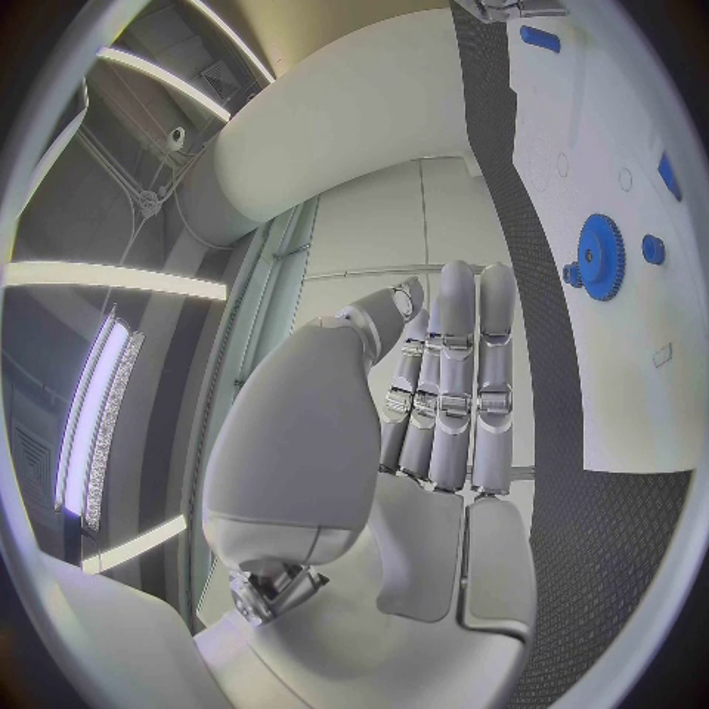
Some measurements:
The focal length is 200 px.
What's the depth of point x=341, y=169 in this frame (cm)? 115.0 centimetres
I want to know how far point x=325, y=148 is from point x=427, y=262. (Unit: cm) 88.0 centimetres
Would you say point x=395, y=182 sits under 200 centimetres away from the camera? yes
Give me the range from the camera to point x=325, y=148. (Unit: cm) 101.5 centimetres
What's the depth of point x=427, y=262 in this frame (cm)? 112.0 centimetres
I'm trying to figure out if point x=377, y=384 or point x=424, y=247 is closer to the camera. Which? point x=377, y=384
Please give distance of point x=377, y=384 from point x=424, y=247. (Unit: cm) 76.4 centimetres
